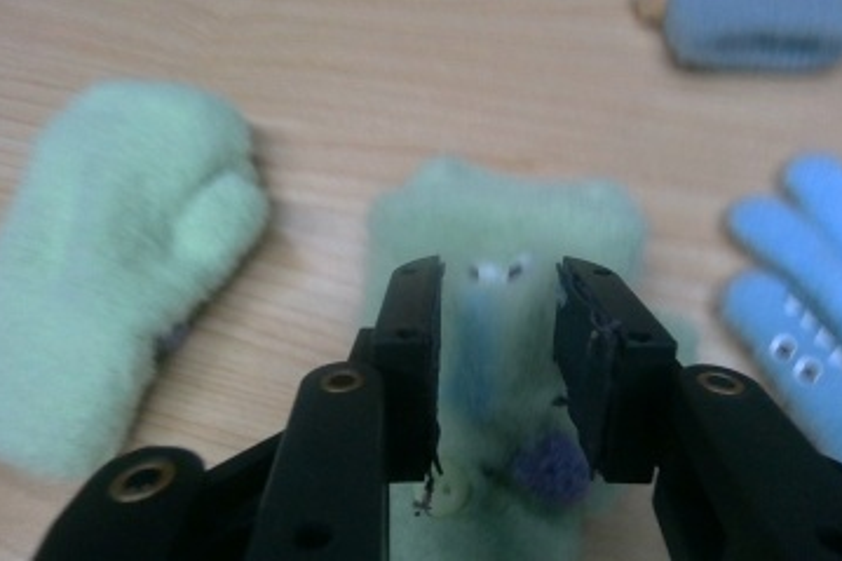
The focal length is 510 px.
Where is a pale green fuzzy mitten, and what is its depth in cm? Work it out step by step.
Pixel: (137, 214)
Edge pixels: (10, 464), (196, 90)
Size in the image = sqrt((196 - 10)^2 + (464 - 90)^2) = 418 px
Actual size ≈ 10.7 cm
Distance from the camera = focal length * actual size / size in the image = 510 * 10.7 / 418 = 13.1 cm
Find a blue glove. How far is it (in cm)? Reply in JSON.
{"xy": [838, 318], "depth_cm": 12.3}
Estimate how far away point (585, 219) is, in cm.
10.0
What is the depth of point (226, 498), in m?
0.06
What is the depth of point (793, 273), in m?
0.13
